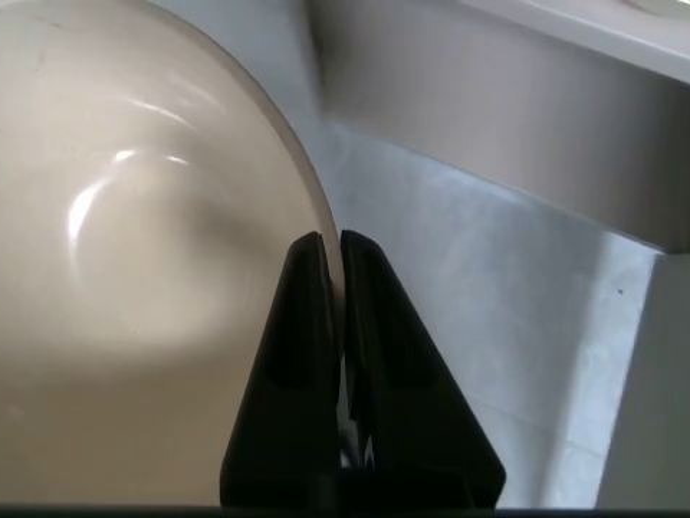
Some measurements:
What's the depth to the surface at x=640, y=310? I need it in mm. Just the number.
575

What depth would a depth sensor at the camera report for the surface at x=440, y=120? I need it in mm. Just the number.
508

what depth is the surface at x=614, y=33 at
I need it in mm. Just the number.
244

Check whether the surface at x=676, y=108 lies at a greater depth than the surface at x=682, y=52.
yes

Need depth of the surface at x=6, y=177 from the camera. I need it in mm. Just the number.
157

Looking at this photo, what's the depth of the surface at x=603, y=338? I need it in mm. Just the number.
582

